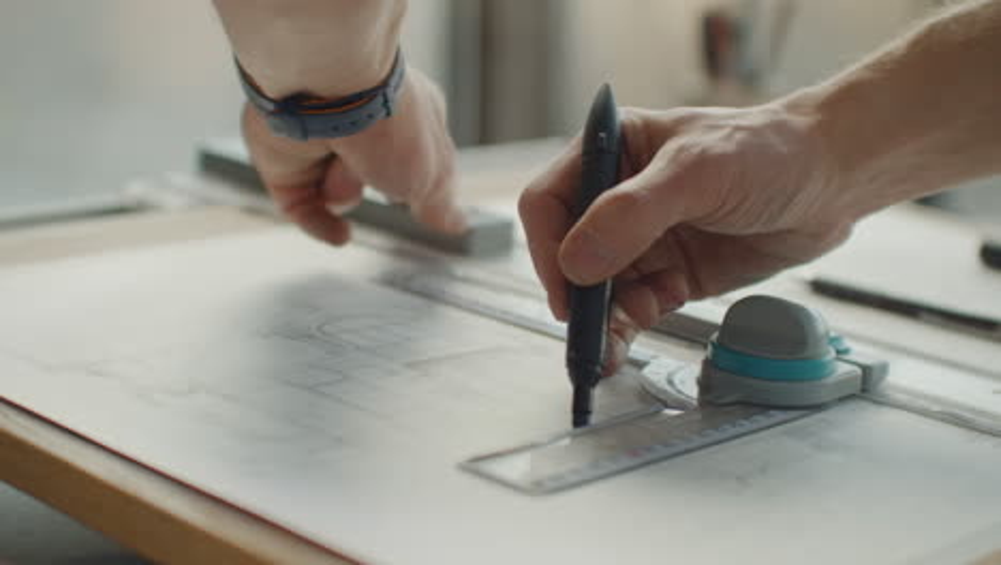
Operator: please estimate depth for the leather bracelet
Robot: around 106.7 centimetres
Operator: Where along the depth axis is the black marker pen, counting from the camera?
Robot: around 89.0 centimetres
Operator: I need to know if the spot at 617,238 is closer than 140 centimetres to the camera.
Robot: yes
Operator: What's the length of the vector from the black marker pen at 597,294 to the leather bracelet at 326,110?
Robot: around 23.4 centimetres
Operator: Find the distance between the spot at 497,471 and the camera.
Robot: around 82.3 centimetres
